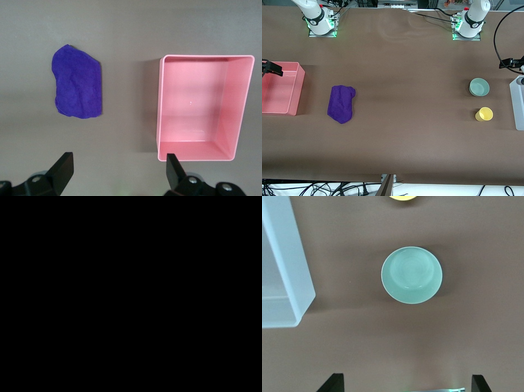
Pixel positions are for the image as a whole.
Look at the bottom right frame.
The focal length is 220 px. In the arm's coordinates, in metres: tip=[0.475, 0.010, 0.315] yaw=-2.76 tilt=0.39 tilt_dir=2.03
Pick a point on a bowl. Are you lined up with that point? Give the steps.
Bowl: at (411, 275)
Where the gripper would land: (412, 254)
Offset right in the picture ≈ -0.003 m
Offset up in the picture ≈ -0.047 m
Picture right, in the arm's axes = (cos(yaw), sin(yaw)) = (cos(-2.76), sin(-2.76)) = (-0.928, -0.372)
Picture up, in the arm's axes = (-sin(yaw), cos(yaw)) = (0.372, -0.928)
Move = offset right * picture right + offset up * picture up = -0.003 * (-0.928, -0.372) + (-0.047) * (0.372, -0.928) = (-0.015, 0.045) m
Goal = tip + move = (0.475, 0.010) + (-0.015, 0.045) = (0.460, 0.055) m
Length of the move = sqrt((-0.015)^2 + 0.045^2) = 0.047 m
Lined up (within 0.02 m)? 0.047 >= 0.02, so no
